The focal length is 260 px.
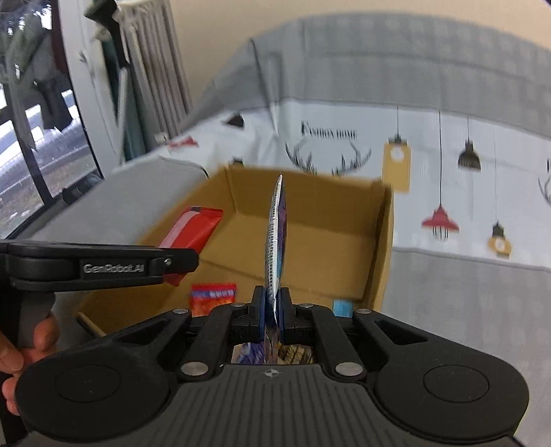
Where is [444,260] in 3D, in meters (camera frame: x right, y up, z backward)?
(0.290, -0.061, -0.379)

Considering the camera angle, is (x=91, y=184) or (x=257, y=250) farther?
(x=91, y=184)

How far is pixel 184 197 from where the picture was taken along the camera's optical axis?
0.386 meters

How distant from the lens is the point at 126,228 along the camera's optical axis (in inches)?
12.38

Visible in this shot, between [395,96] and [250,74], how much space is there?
0.373m

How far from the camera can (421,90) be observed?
1.505 feet

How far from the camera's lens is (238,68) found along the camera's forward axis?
0.622 meters

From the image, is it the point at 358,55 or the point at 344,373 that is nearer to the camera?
the point at 344,373

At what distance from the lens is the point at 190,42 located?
82.0 centimetres

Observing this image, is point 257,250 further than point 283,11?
No

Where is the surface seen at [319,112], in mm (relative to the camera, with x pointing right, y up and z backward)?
(100, 253, -552)

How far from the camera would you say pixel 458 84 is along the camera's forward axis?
41.4 centimetres

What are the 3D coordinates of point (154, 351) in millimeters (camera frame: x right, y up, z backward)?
(-33, -35, -60)

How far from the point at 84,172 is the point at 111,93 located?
191.5cm

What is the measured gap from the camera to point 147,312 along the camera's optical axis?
12.27 inches

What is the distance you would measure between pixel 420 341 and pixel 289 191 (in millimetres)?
369

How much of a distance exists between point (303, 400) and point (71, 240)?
370 mm

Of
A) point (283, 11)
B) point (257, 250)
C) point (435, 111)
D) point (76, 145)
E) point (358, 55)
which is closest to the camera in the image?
point (257, 250)

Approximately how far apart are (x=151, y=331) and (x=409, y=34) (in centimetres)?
69.4

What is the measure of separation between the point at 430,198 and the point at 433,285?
7.54 inches

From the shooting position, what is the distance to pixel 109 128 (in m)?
0.883

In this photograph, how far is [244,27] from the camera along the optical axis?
0.710m

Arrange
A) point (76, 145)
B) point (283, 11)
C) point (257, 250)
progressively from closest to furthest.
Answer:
point (257, 250), point (283, 11), point (76, 145)
